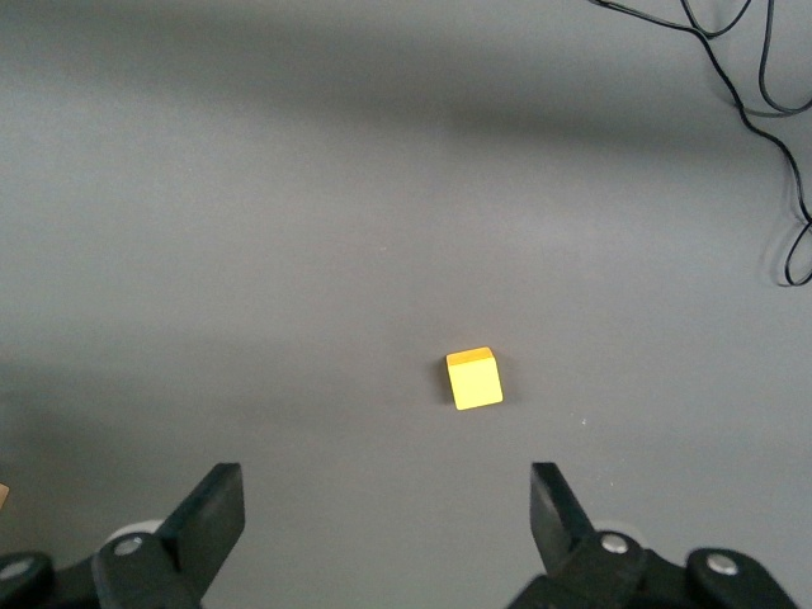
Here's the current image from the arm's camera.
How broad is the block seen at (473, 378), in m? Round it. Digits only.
0.05
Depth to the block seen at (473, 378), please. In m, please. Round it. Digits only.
0.52
